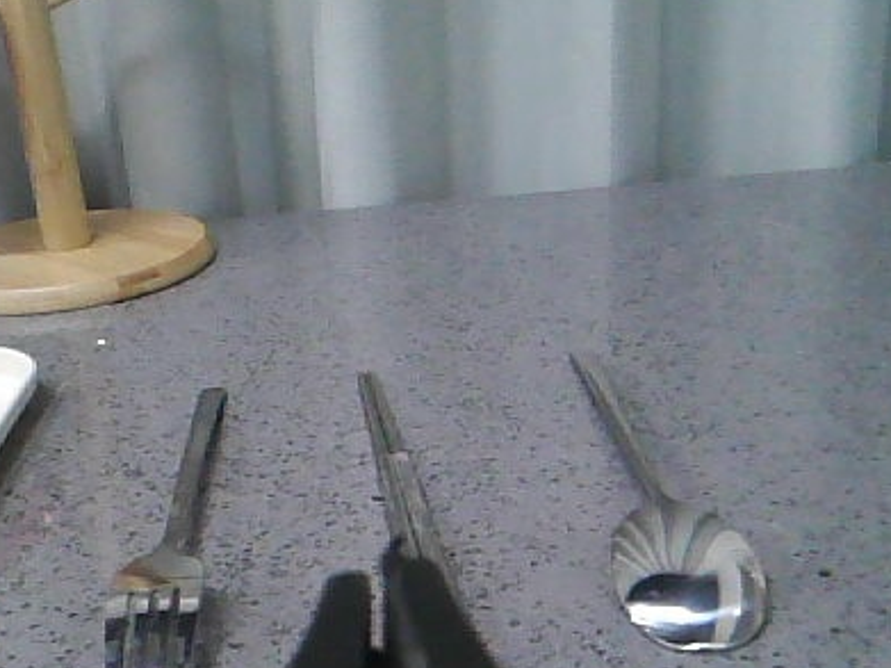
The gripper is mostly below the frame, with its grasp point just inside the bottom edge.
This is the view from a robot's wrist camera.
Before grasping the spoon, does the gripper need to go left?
no
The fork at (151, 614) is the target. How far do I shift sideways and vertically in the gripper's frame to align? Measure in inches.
2.3 inches to the left, 3.7 inches down
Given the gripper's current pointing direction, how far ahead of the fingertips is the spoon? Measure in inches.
about 6.2 inches
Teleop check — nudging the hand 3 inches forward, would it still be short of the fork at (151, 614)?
yes
